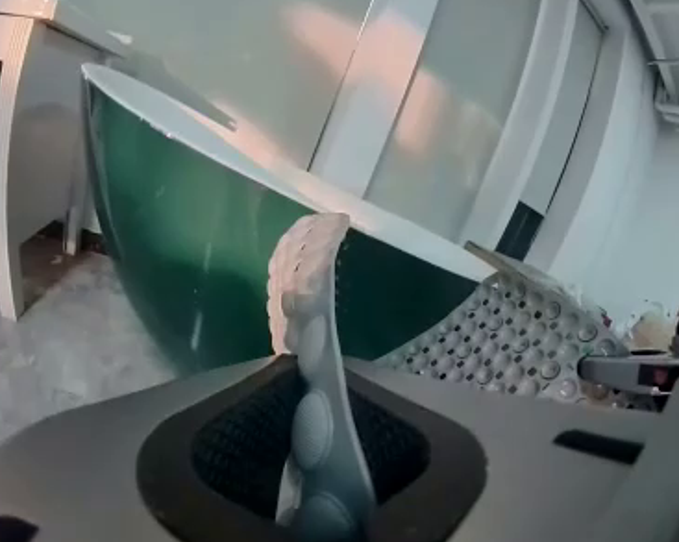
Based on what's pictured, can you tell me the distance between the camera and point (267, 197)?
29.9cm

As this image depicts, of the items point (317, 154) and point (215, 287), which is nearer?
point (215, 287)

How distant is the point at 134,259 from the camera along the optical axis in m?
0.341

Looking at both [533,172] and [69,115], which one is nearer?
[69,115]

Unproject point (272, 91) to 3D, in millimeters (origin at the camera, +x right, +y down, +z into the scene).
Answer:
(-251, -705, 931)

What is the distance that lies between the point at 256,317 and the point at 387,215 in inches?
32.89

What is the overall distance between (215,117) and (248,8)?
0.462 m

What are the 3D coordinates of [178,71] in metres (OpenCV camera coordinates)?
(-0.596, -0.739, 0.764)

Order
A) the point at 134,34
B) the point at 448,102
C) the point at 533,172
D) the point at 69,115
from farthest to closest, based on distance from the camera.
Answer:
1. the point at 533,172
2. the point at 448,102
3. the point at 134,34
4. the point at 69,115

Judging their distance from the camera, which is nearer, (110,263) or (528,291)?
(528,291)

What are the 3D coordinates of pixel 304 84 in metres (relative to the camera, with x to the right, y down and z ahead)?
(-0.126, -0.749, 0.956)

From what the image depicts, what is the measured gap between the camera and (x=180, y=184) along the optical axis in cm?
26.6

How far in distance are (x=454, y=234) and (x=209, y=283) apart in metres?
1.563

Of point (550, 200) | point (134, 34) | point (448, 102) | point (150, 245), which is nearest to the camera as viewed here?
point (150, 245)

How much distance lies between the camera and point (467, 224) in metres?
1.579

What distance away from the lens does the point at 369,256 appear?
411 millimetres

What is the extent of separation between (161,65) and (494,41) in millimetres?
1654

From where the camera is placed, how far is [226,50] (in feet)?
2.585

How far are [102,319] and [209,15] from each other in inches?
44.93

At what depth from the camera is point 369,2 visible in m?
0.854

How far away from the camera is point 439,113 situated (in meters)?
1.227

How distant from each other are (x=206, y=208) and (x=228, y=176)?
0.153ft

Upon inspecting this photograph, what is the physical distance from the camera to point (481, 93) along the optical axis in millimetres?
1246
